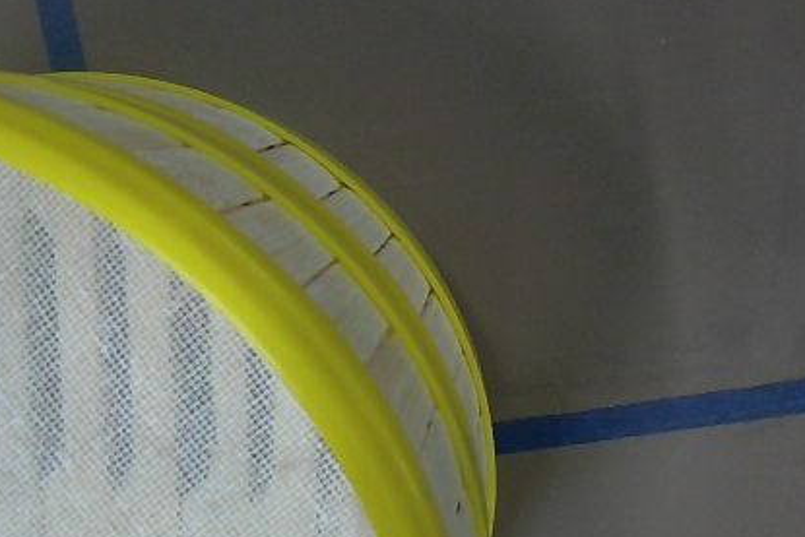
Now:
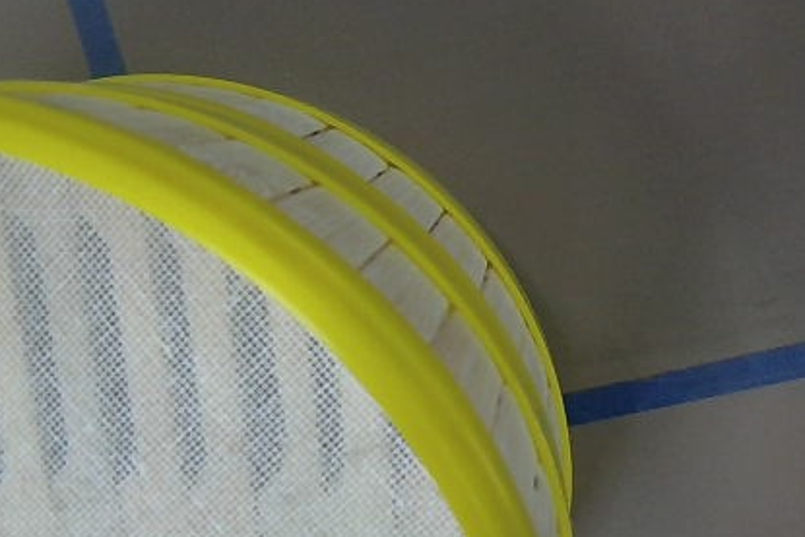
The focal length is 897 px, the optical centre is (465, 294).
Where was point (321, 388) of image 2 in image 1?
[255, 399]
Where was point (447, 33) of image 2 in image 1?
[408, 63]
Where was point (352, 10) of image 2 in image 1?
[317, 31]
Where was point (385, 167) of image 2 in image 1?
[337, 187]
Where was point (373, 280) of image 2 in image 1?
[315, 297]
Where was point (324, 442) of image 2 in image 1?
[254, 453]
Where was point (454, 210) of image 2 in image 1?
[403, 235]
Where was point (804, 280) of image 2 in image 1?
[731, 330]
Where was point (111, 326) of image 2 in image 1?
[49, 321]
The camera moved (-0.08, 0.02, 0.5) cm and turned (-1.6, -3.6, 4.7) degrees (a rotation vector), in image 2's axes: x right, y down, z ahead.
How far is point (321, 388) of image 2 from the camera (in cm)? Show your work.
In image 1: (255, 399)
Lens distortion: small
Corrected for the turn = (255, 399) rotated by (1.6, 3.6, -4.7) degrees = (322, 387)
Disparity in x = 322 - 321 = 1 px, too small to triangulate
Depth by eye ≈ 16.0 cm
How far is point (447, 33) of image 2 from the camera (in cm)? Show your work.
In image 1: (408, 63)
Lens distortion: small
Corrected for the turn = (408, 63) rotated by (1.6, 3.6, -4.7) degrees = (444, 40)
Disparity in y = 40 - 33 = 7 px, too small to triangulate
Depth by eye ≈ 23.3 cm
